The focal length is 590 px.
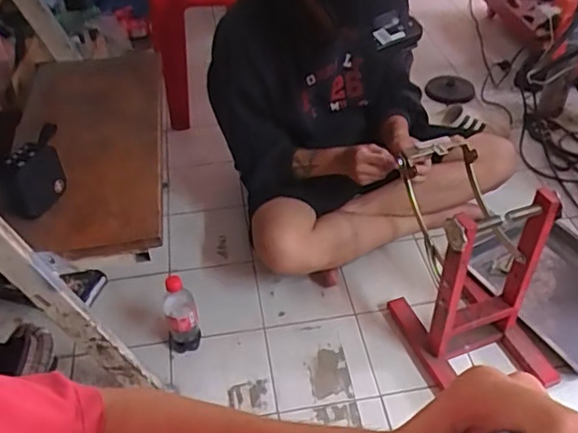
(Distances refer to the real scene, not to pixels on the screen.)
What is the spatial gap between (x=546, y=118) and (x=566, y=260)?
792 mm

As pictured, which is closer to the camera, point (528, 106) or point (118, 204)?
point (118, 204)

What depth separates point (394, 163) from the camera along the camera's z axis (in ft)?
3.98

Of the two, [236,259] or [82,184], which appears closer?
[82,184]

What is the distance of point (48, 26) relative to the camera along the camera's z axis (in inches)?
55.13

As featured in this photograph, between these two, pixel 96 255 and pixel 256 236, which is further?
pixel 256 236

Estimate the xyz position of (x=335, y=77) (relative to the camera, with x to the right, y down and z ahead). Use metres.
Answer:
(0.113, -0.343, 1.446)

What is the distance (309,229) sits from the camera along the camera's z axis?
4.151 ft

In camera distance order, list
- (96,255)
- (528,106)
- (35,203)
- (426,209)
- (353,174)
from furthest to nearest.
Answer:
1. (528,106)
2. (426,209)
3. (353,174)
4. (35,203)
5. (96,255)

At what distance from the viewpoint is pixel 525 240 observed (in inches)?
43.37

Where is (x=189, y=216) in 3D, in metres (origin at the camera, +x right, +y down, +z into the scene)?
(-0.285, 0.001, 1.671)

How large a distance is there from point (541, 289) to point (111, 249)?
3.416ft

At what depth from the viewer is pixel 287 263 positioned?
1.28 meters

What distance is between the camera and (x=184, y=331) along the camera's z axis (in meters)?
1.25

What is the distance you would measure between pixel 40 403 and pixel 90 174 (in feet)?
2.32

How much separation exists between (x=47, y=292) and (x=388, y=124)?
865mm

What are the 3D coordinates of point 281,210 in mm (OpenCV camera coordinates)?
(-17, -12, 1264)

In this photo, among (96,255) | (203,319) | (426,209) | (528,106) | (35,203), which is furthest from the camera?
(528,106)

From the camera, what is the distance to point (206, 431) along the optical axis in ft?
1.06

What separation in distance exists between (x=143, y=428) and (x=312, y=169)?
1.05 metres

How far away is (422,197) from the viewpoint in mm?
1533

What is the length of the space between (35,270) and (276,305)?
611 millimetres

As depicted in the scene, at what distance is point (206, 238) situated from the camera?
5.153 ft
